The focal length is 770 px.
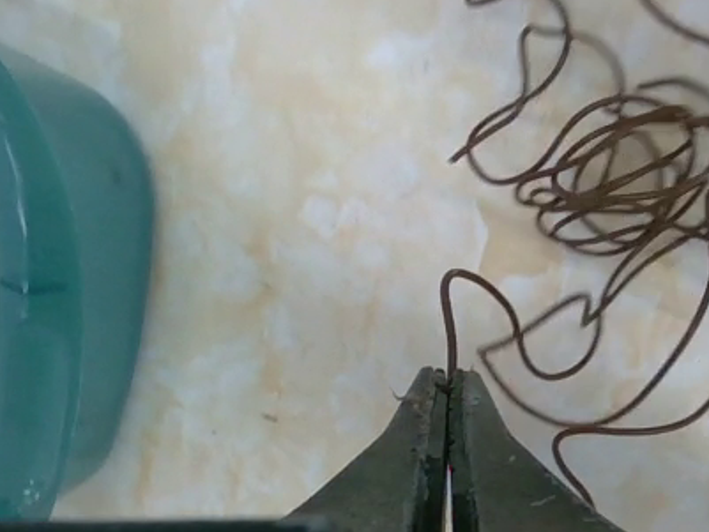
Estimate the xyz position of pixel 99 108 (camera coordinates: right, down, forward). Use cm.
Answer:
(-10.4, -6.5, 33.3)

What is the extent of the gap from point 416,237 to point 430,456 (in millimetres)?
176

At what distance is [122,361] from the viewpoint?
1.117 feet

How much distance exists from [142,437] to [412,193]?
18.7 cm

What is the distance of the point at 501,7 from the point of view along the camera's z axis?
24.3 cm

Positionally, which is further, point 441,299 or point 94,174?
point 94,174

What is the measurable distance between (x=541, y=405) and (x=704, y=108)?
0.357 ft

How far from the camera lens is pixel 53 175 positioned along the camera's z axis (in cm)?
26.5

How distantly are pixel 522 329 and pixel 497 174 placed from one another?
53mm

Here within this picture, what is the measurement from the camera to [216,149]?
0.318m

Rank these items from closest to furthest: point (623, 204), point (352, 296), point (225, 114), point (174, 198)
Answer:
point (623, 204)
point (352, 296)
point (225, 114)
point (174, 198)

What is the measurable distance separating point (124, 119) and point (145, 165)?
0.071 ft

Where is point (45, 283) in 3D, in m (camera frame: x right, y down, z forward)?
(-0.100, 0.006, 0.263)

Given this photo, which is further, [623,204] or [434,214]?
[434,214]

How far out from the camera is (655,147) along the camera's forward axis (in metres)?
0.221

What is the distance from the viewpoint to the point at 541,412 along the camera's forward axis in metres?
0.253

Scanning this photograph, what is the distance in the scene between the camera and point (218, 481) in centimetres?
34.4

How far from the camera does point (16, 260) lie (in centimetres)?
25.9

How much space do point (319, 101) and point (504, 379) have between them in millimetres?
121

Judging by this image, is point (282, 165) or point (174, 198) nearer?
point (282, 165)

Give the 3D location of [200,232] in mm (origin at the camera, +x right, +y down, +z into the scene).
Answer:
(-63, -14, 330)

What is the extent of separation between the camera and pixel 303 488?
12.51 inches

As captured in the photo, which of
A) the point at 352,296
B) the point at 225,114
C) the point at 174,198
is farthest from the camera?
the point at 174,198
